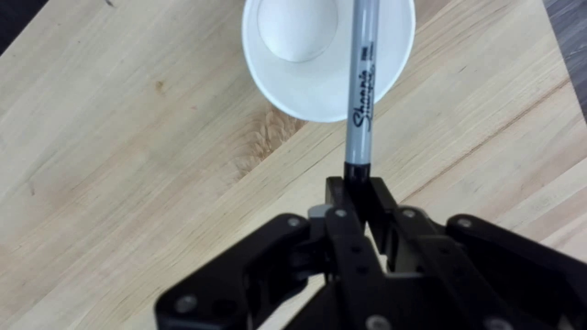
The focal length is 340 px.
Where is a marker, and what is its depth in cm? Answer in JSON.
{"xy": [362, 101], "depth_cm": 15.2}
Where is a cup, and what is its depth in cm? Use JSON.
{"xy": [316, 92], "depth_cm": 21.2}
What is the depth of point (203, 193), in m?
0.323
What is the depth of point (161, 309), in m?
0.079
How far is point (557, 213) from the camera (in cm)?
41.7
